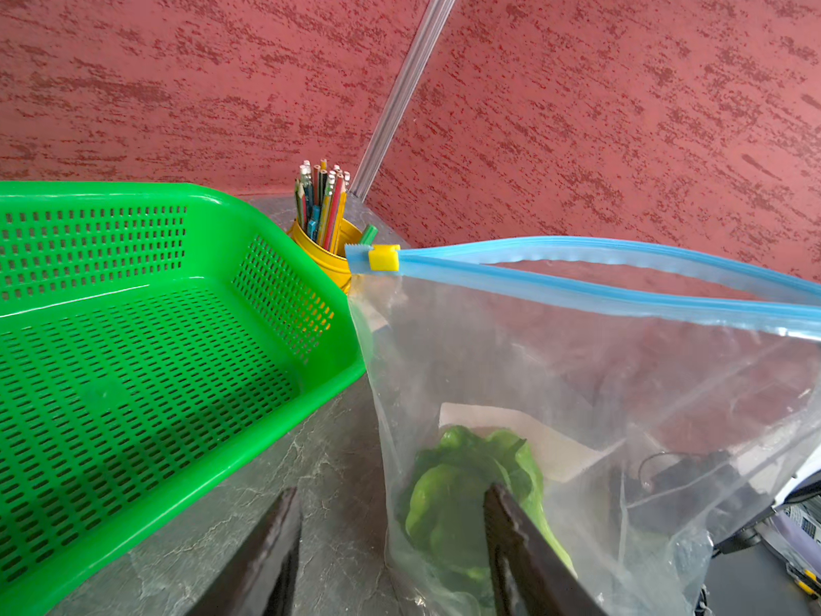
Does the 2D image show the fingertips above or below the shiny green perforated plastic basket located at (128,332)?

below

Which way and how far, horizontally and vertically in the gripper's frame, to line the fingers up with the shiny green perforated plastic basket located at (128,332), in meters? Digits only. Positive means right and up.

-0.245, -0.077

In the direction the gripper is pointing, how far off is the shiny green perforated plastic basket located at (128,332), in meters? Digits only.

0.213

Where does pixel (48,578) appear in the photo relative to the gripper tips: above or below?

below

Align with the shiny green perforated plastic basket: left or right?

left

